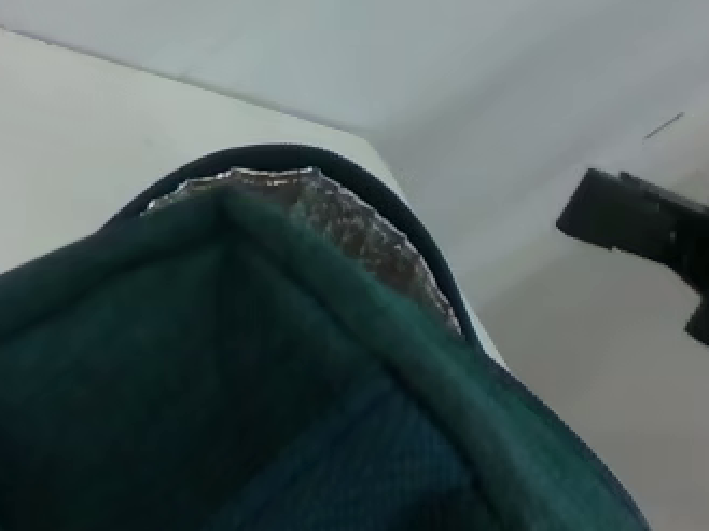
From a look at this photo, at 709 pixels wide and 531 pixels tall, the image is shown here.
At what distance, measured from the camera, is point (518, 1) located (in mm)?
817

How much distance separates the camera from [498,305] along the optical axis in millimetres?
1618

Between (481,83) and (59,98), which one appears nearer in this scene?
(59,98)

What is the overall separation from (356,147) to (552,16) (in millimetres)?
154

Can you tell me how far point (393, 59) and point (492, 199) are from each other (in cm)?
42.0

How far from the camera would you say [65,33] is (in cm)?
59.9

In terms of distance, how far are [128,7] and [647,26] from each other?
496mm

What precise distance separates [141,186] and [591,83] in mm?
534

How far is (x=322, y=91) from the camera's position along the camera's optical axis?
804 mm

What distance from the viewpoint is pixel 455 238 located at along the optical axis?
1.278 metres

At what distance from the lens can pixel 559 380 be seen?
5.269 ft

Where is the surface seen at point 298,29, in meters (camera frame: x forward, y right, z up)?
(0.709, -0.030, 0.128)

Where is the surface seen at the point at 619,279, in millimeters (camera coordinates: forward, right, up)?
(1576, 311, -17)

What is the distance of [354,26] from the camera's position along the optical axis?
0.741 metres

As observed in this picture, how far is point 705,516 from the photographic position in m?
1.562

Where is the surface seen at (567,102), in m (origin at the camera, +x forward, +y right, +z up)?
(1.056, 0.168, 0.129)

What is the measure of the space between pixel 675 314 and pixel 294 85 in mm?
900

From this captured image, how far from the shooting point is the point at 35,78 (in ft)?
1.880

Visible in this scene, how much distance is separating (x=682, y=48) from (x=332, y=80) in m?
0.396
